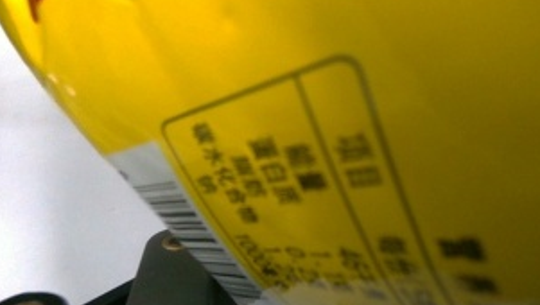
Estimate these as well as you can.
Is the spot at 69,239 nearer than 380 mm to the camera or not?
yep
Is the spot at 87,171 nearer than 90 mm to the camera or not?
nope
Is the spot at 108,302 nearer than 39 mm to the camera or not?
nope
Is the spot at 447,2 nearer than 14 mm to the camera or not?
nope
Is the spot at 33,97 nearer than 100 mm to the camera or not?
nope
Is the spot at 67,239 nearer than 76 mm to the camera or not?
nope
